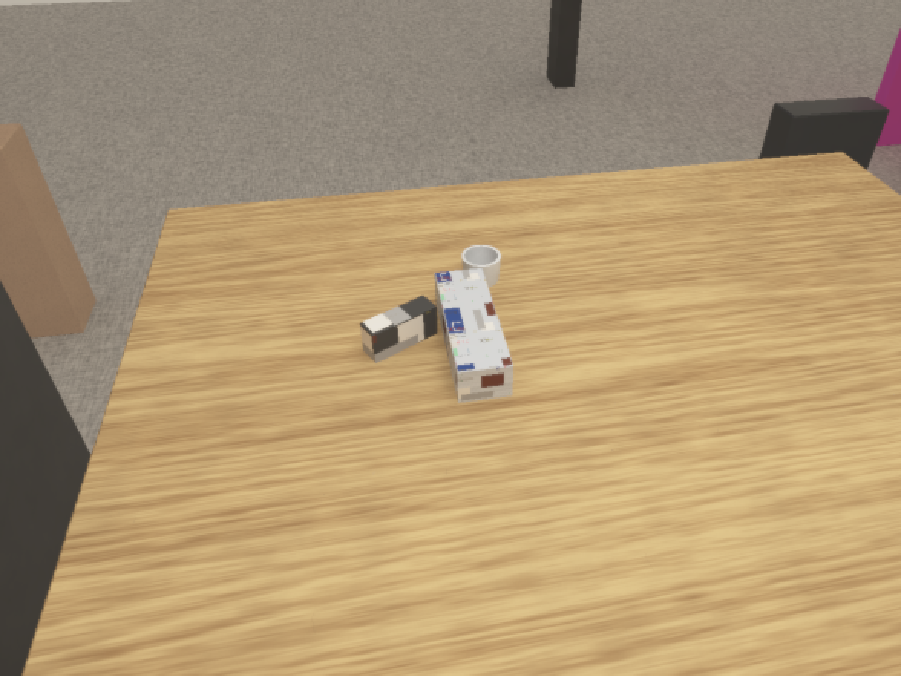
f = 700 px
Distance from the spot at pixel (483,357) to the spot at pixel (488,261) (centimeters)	17.3 cm
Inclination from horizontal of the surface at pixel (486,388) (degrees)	90 deg
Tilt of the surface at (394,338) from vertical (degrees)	0 deg
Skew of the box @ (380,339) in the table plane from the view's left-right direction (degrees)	36 deg
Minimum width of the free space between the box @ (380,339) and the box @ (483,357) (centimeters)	0.4 cm
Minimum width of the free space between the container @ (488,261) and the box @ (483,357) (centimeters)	1.2 cm
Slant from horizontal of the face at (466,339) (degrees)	0 deg
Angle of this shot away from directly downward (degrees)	49 deg
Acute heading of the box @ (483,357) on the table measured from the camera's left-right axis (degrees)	81 deg
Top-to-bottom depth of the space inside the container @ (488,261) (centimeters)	2.5 cm
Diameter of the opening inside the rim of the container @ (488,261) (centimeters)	3.3 cm
